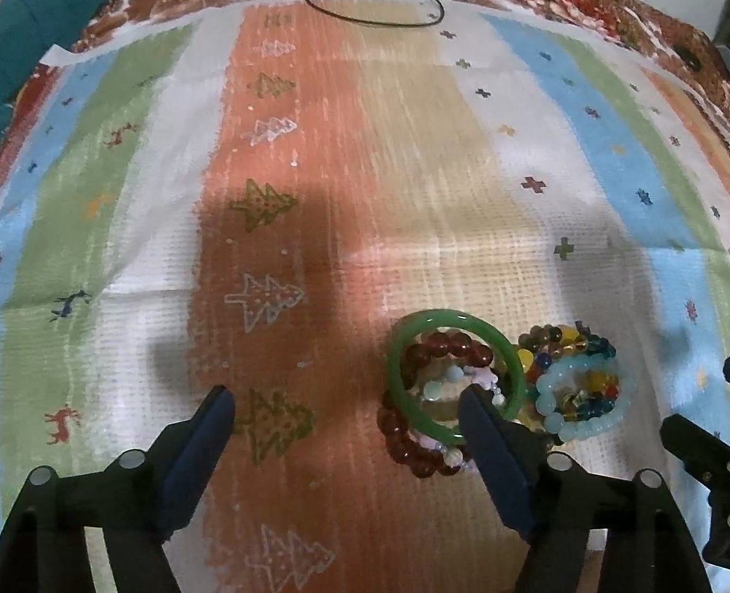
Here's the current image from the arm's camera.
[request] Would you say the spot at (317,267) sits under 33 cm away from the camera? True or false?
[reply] True
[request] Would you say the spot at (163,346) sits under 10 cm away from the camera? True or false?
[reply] False
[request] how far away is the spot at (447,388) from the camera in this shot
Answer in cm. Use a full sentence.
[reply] Seen from the camera, the spot at (447,388) lies at a depth of 17.7 cm.
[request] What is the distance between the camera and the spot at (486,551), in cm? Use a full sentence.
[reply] Judging by eye, the spot at (486,551) is 14.3 cm from the camera.
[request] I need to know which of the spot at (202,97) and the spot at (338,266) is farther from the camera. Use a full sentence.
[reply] Of the spot at (202,97) and the spot at (338,266), the one with the larger depth is the spot at (202,97).
